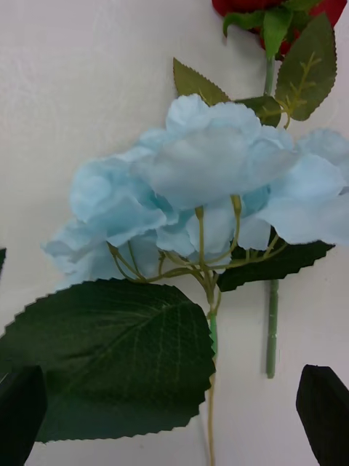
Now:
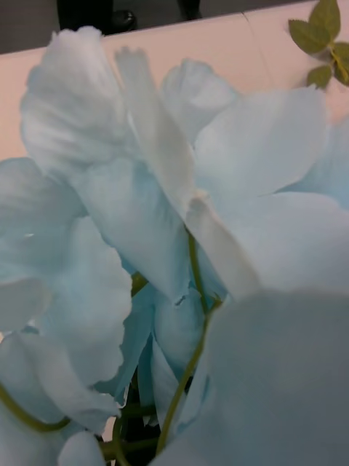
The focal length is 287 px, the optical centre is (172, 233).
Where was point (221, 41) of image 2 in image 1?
out of view
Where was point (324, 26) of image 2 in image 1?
out of view
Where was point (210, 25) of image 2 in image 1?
out of view
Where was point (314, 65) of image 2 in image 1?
out of view
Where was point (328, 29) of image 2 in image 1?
out of view
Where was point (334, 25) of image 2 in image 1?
out of view
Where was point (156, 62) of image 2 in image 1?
out of view
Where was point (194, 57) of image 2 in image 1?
out of view
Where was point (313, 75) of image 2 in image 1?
out of view
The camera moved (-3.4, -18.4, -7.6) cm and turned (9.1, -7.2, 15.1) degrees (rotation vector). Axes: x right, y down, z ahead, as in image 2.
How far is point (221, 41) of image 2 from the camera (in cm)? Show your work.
In image 1: out of view, so can't triangulate
Depth ≈ 35.9 cm
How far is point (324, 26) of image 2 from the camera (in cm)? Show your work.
In image 1: out of view, so can't triangulate
Depth ≈ 37.0 cm
